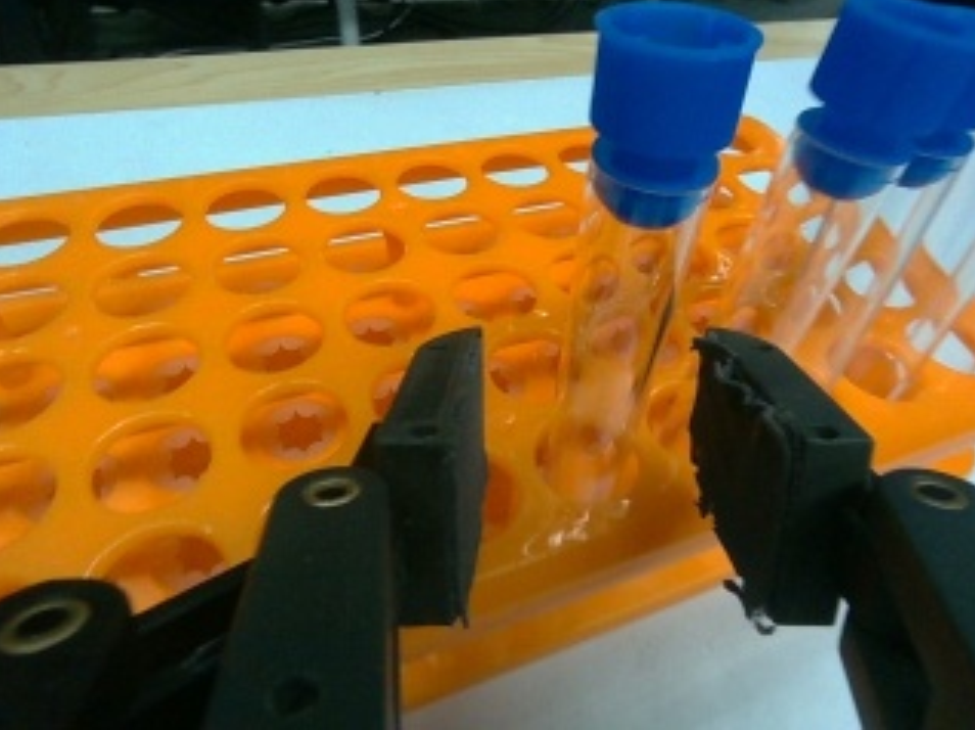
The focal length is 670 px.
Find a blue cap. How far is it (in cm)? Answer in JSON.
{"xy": [666, 93], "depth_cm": 6.9}
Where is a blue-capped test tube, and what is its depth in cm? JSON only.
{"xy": [663, 32], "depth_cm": 7.4}
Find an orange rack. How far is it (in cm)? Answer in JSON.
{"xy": [154, 338], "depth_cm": 12.7}
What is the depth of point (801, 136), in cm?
7.6
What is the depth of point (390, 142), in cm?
27.0
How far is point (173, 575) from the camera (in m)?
0.102
